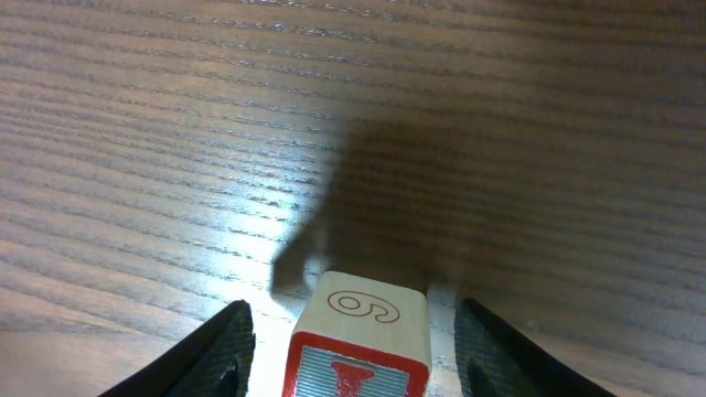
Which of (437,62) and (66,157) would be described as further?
(66,157)

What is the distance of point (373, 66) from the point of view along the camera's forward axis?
90 mm

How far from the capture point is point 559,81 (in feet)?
0.27

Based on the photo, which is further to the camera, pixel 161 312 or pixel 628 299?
pixel 161 312

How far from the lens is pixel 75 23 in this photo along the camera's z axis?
0.326 ft

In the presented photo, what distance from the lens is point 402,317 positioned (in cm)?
8.6

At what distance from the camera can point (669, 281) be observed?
90mm

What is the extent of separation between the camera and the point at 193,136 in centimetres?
10.2

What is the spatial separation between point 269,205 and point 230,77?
3.6 cm

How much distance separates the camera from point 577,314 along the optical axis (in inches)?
3.76

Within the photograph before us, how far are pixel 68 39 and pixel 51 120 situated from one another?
0.99 inches

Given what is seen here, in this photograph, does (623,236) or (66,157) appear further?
(66,157)

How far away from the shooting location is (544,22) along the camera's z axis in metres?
0.08

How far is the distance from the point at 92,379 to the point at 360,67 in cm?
14.4

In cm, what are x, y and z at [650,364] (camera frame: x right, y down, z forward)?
(8.1, 4.5, 9.6)

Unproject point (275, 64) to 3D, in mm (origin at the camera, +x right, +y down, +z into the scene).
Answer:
(-19, -35, 93)

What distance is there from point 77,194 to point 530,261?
13.6 centimetres
